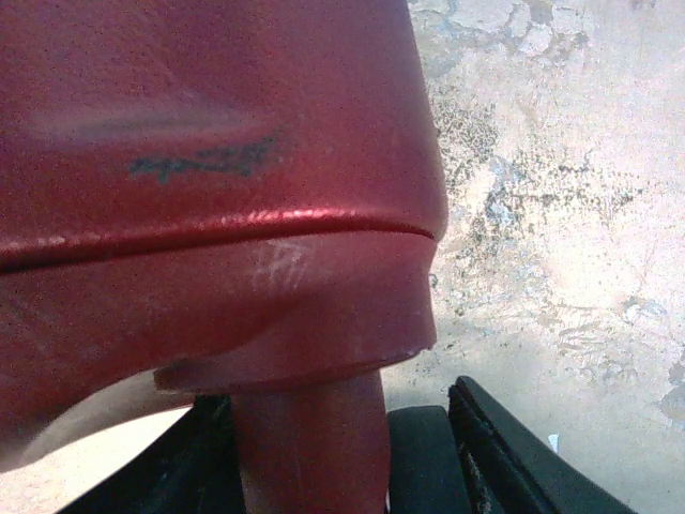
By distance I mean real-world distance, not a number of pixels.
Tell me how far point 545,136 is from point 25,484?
0.44 meters

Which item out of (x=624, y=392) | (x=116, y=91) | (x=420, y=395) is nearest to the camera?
(x=116, y=91)

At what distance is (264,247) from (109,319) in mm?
24

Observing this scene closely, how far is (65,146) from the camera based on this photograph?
0.184 feet

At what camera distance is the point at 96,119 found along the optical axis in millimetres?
59

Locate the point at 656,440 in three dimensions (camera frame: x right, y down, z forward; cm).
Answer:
(24.8, 14.5, 32.8)

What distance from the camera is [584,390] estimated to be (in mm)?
322

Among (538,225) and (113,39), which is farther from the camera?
(538,225)

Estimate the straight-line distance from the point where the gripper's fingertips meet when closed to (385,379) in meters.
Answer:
0.20

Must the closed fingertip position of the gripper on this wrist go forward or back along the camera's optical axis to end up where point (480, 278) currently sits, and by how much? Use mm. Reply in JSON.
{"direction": "forward", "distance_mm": 223}

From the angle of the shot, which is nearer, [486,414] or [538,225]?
[486,414]

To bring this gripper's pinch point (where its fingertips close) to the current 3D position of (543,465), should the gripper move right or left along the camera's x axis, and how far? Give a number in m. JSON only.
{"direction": "right", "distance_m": 0.029}

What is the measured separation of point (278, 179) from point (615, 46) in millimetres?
471

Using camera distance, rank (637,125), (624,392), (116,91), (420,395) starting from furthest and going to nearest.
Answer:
(637,125) → (624,392) → (420,395) → (116,91)

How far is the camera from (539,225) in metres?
0.34

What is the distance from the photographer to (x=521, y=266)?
12.98 inches

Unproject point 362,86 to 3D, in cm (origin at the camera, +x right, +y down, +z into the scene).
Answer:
(0.3, -3.2, 7.8)

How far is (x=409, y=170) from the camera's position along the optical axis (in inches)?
3.16

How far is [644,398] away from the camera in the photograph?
0.33 meters

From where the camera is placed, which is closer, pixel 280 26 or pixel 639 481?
pixel 280 26

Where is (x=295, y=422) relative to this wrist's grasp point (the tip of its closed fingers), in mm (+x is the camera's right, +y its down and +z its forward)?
(-9, -4, -22)

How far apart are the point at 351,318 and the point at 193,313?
0.082ft

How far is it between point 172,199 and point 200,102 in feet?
0.06

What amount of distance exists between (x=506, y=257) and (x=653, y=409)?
0.567 feet

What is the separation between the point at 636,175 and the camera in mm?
375

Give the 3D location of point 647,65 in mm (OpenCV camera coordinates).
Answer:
(295, -187, 404)

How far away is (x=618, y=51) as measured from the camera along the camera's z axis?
1.306 feet
